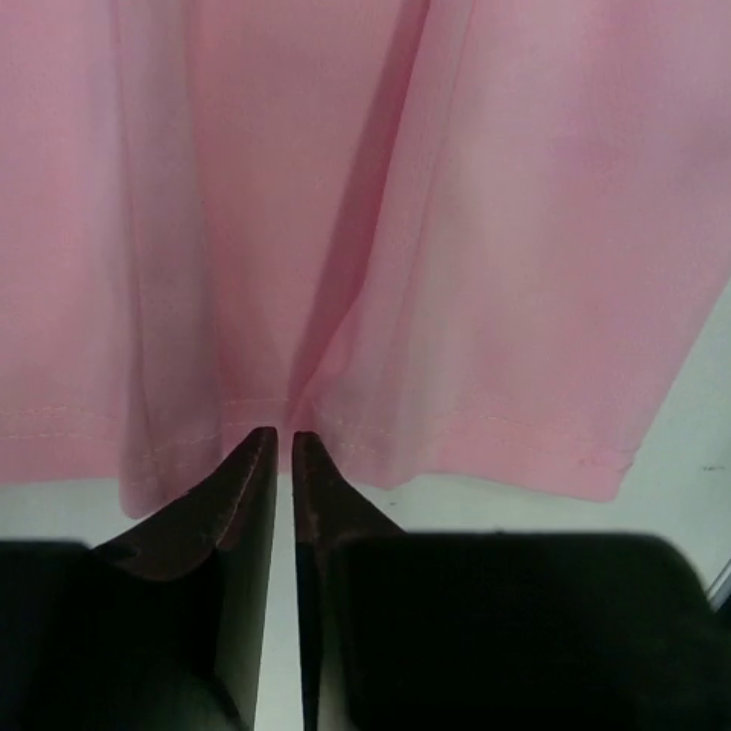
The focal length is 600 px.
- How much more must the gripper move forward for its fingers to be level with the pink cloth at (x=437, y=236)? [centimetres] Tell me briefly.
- Something like 3.5 centimetres.
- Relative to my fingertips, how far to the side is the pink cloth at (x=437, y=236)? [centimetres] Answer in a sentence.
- It's 3.7 centimetres right.
